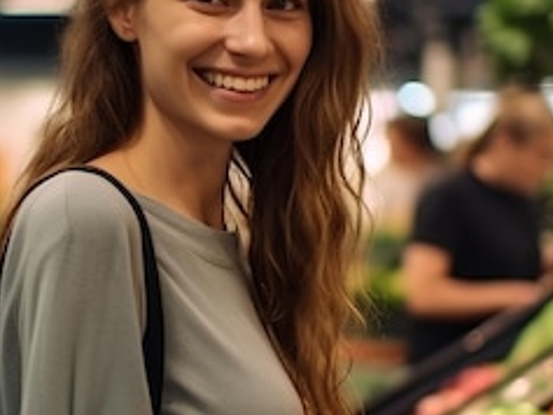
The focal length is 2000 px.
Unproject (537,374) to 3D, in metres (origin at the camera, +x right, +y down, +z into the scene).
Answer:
(0.71, 0.45, 5.48)

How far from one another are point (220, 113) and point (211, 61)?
52 millimetres

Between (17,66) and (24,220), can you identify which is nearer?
(24,220)

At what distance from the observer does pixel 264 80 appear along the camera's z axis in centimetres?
202

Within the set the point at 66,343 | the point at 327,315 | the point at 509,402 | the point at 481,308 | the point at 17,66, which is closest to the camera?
the point at 66,343

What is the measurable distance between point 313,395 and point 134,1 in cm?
50

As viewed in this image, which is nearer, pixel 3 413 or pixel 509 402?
pixel 3 413

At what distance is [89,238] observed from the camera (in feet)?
5.93

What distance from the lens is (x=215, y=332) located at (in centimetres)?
192

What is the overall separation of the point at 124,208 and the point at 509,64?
6981 mm

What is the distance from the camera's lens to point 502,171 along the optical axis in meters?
6.72

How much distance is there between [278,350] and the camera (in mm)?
2162

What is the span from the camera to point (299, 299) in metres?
2.18

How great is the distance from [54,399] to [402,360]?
7230 mm

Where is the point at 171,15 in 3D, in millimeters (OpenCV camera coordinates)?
(-104, -191, 1991)

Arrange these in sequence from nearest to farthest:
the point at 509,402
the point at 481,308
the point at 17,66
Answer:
the point at 509,402 → the point at 481,308 → the point at 17,66

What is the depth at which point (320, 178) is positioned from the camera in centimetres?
219

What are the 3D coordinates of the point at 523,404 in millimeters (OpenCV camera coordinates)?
(620, 495, 5040)

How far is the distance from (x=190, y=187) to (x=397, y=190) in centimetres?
1006

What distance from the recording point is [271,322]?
2.17 meters

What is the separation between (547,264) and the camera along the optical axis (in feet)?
24.3

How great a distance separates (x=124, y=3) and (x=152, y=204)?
0.24m

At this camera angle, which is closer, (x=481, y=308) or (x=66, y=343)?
(x=66, y=343)
